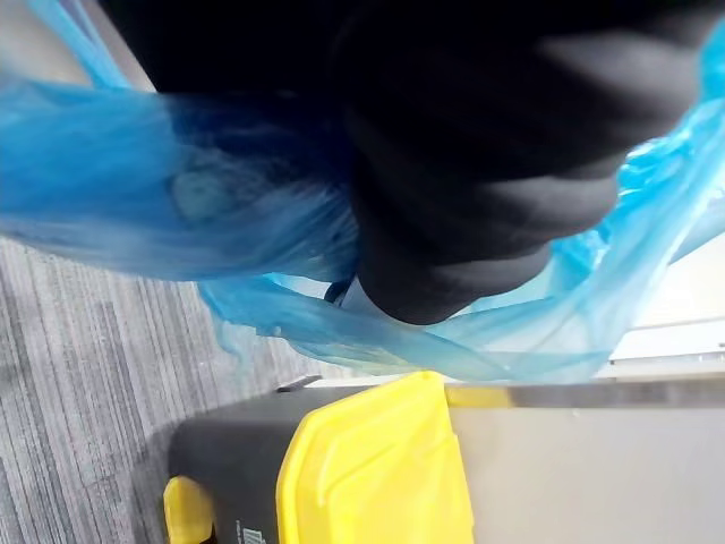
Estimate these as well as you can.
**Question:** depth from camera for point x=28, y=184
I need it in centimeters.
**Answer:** about 8.4 centimeters

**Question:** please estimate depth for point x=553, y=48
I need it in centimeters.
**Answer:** about 4.4 centimeters

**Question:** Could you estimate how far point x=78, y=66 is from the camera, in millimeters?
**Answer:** about 101 millimeters

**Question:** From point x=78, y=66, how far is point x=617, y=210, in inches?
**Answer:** about 8.9 inches

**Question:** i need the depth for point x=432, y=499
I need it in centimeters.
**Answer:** about 42.7 centimeters

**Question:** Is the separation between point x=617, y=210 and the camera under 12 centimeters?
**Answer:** no

